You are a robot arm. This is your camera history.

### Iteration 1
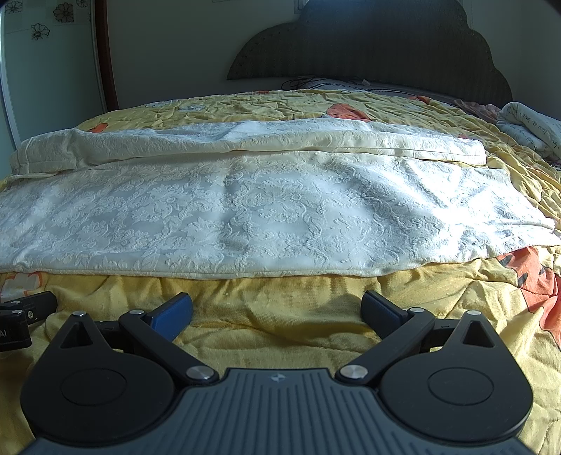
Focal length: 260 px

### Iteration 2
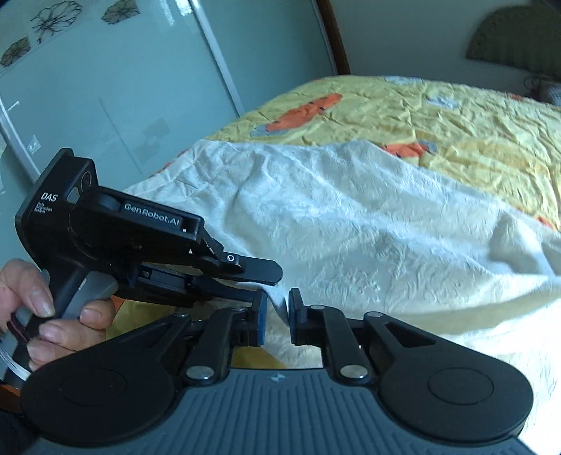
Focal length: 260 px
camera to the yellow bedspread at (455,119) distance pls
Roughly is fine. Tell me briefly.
The yellow bedspread at (455,119) sits about 31 cm away.
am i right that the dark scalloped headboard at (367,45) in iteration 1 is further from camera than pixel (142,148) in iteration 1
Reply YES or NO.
YES
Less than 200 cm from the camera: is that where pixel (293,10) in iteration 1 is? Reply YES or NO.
YES
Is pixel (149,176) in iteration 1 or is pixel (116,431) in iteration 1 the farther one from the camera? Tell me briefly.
Pixel (149,176) in iteration 1 is further.
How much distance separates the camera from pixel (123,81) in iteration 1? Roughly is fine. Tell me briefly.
Depth: 114 cm.
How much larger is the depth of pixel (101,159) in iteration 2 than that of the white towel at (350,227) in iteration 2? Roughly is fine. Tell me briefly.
About 43 cm further away.
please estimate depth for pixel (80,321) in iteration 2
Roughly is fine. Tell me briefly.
12 cm or so.
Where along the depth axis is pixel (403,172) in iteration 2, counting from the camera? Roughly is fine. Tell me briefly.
Its depth is about 22 cm.
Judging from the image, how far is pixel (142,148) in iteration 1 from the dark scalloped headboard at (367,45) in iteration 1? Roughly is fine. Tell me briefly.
approx 138 cm
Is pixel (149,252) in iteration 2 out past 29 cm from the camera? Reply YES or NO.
NO
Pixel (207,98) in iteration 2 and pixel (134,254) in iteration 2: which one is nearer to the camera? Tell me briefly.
Pixel (134,254) in iteration 2, it seems.
